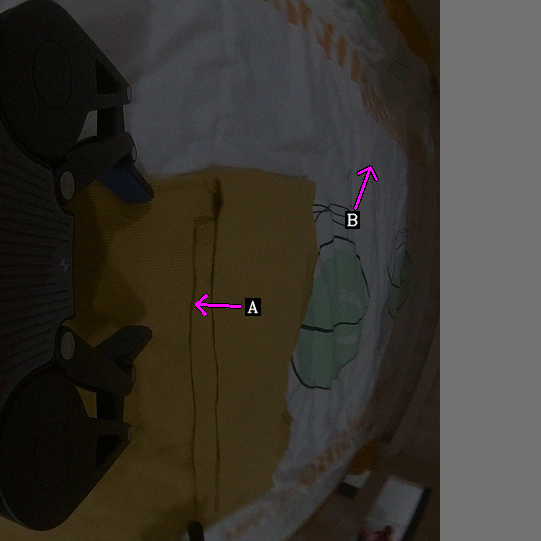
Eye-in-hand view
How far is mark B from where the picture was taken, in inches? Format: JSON {"result_in": 15.3}
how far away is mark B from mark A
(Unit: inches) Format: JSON {"result_in": 15.7}
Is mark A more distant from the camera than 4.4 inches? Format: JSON {"result": true}
